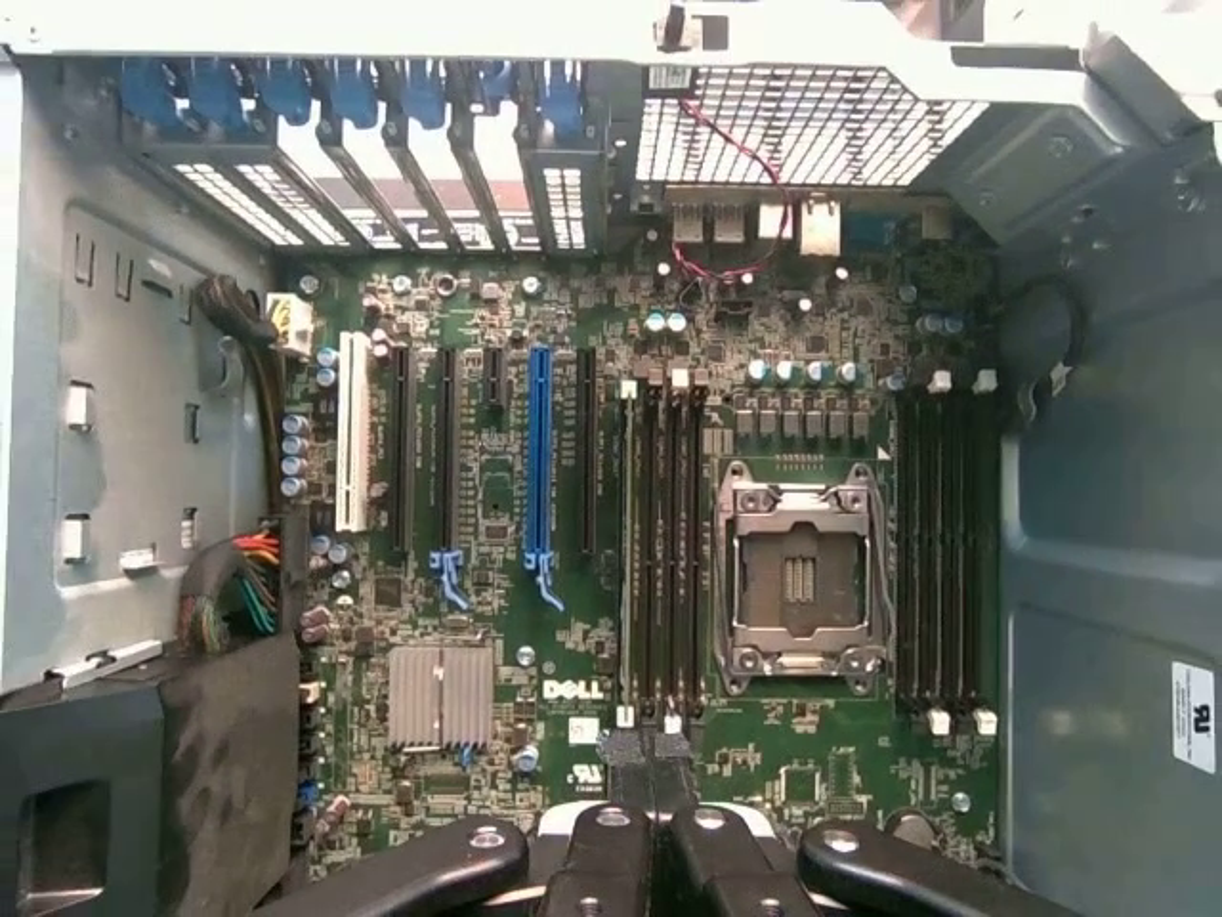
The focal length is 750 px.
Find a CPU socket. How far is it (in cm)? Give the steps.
Location: (799, 597)
Endpoints: (800, 484), (800, 677)
Apparent size = 677 − 484 = 193 px
Physical size ≈ 8.6 cm
Distance = focal length × physical size ÷ apparent size = 750 × 8.6 ÷ 193 = 33.4 cm
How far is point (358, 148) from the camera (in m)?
0.238
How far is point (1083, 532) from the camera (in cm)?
29.0
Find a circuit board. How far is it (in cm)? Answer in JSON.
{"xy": [795, 354], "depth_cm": 34.4}
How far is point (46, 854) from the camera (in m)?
0.206
